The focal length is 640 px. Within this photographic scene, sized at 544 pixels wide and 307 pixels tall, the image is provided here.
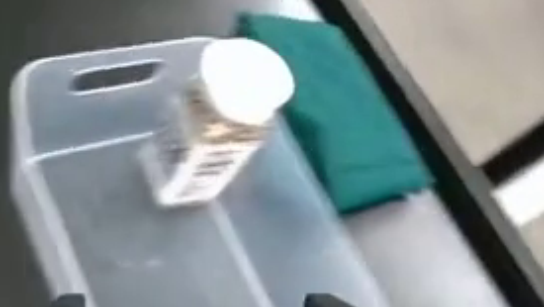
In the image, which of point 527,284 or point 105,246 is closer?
point 105,246

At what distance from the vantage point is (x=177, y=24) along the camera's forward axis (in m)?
0.534

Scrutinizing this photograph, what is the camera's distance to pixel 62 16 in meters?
0.489

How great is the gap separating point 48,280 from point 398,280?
24.9 centimetres

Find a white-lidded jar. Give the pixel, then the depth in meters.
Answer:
(216,117), 0.346 meters

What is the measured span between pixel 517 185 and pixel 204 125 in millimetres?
1257

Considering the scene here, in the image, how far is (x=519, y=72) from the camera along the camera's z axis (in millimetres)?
2447

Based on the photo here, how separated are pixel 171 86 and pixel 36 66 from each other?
0.104 m

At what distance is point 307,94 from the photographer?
0.484 m

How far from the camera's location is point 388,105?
54.8cm

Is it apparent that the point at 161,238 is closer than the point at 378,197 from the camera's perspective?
Yes

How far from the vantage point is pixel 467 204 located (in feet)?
1.701

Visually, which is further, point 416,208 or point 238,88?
point 416,208

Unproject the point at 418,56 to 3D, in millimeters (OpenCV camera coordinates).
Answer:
(461, -312, 2254)

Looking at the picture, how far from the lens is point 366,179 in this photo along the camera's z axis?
47.4cm

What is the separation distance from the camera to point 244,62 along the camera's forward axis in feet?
1.152

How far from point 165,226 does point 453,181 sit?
23.5 cm

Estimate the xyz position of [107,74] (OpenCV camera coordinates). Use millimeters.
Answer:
(-98, -47, 370)
